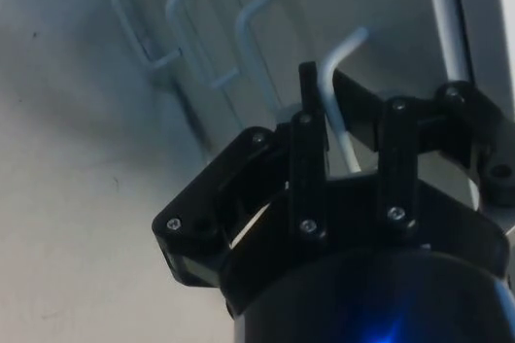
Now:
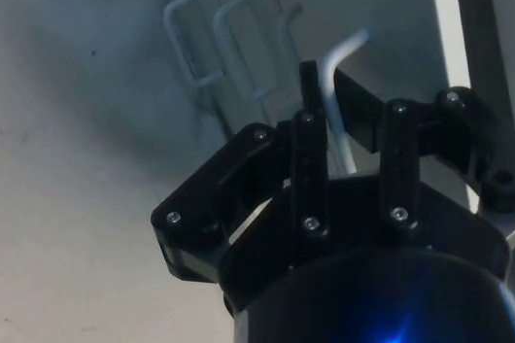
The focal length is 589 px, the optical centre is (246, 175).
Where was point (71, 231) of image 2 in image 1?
[23, 221]
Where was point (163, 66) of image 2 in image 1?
[114, 44]
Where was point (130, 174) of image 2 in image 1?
[84, 159]
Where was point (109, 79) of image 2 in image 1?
[55, 60]
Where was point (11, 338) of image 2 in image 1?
out of view
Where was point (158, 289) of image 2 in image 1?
[120, 272]
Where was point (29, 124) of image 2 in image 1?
out of view
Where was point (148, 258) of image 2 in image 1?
[107, 243]
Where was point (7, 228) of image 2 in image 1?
out of view
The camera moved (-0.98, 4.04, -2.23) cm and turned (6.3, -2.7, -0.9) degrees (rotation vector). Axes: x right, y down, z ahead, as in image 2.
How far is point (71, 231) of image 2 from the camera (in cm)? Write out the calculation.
In image 1: (23, 221)
Lens distortion: small
With the camera's turn undone = (23, 221) rotated by (-6.3, 2.7, 0.9) degrees = (50, 282)
Shift in y = 282 - 231 = 51 px
Pixels from centre = 282 - 175 = 107 px
Depth = (focal length * move down - pixels from centre * move ahead) / shift = (589 * 4.04 - 107 * (-2.23)) / 51 = (2379.56 - (-238.61)) / 51 = 2618.17 / 51 = 51.3 cm
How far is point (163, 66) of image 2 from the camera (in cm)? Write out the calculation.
In image 1: (114, 44)
Lens distortion: small
With the camera's turn undone = (114, 44) rotated by (-6.3, 2.7, 0.9) degrees = (147, 110)
Shift in y = 110 - 66 = 44 px
Pixels from centre = 110 - 175 = -65 px
Depth = (focal length * move down - pixels from centre * move ahead) / shift = (589 * 4.04 - (-65) * (-2.23)) / 44 = (2379.56 - 144.95) / 44 = 2234.61 / 44 = 50.8 cm
